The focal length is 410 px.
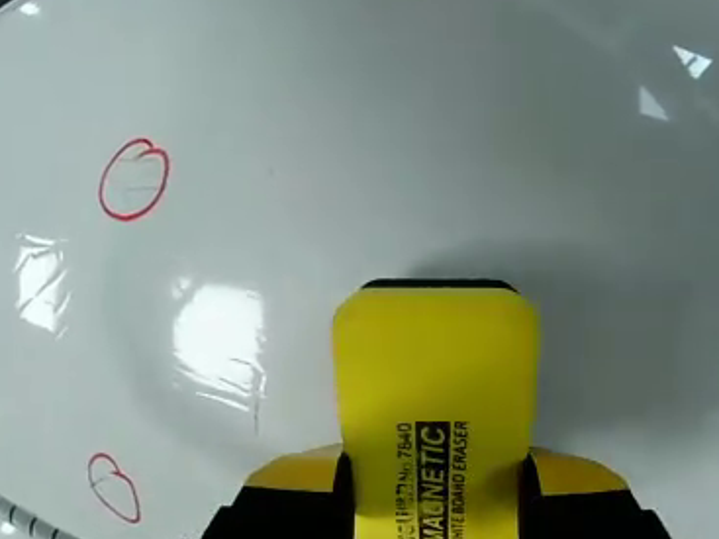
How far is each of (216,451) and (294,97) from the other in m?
0.143

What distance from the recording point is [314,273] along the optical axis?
0.471ft

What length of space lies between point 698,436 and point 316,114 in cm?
19.8

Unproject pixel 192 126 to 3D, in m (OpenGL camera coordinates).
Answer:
(-0.070, 0.058, -0.153)

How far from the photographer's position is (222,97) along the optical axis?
15.1 cm

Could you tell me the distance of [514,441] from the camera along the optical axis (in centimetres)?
8.7

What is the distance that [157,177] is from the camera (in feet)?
0.514

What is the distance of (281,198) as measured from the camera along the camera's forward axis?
14.6 cm

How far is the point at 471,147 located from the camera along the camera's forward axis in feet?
0.436

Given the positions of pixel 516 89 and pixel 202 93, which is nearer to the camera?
pixel 516 89

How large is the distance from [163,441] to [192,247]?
0.087m

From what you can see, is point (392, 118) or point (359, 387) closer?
point (359, 387)

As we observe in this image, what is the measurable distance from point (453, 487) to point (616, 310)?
85 mm

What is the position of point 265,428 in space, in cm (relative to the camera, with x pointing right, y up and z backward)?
(-3.8, -6.0, -14.8)

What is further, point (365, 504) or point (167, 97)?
point (167, 97)

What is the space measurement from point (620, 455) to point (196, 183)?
0.195 metres

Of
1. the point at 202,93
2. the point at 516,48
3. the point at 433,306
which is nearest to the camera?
the point at 433,306

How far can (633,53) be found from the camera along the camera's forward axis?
119 millimetres

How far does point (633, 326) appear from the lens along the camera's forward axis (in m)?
0.122

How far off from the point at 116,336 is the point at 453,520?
0.155m

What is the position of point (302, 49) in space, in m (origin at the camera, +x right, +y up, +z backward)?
(-0.025, 0.085, -0.145)

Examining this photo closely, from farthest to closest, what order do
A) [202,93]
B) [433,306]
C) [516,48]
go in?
[202,93], [516,48], [433,306]

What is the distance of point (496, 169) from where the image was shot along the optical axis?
0.431ft
